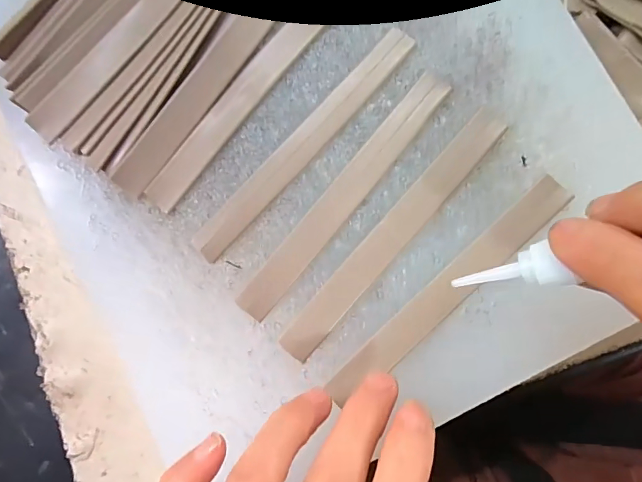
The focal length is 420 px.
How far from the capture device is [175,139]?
0.632 feet

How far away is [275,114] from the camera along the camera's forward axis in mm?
194

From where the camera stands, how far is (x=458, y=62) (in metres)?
0.19

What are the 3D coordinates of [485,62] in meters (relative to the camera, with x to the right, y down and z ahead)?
(0.075, -0.082, 0.190)

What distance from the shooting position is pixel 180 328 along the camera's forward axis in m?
0.19

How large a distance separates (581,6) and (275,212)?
0.17 metres

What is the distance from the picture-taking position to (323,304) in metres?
0.18

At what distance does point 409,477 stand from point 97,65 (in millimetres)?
210

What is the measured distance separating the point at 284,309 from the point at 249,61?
0.12 metres

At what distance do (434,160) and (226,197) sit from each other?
0.10m

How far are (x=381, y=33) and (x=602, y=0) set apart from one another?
10.2 centimetres

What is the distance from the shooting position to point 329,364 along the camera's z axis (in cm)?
18.2

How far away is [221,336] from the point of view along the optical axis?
187mm

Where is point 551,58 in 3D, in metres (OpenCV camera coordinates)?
(0.104, -0.082, 0.188)

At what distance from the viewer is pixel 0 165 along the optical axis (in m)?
0.22

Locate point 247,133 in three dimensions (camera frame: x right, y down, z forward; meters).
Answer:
(-0.034, -0.050, 0.194)

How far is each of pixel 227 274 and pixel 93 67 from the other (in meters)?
0.11

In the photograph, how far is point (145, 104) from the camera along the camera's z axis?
0.629 ft
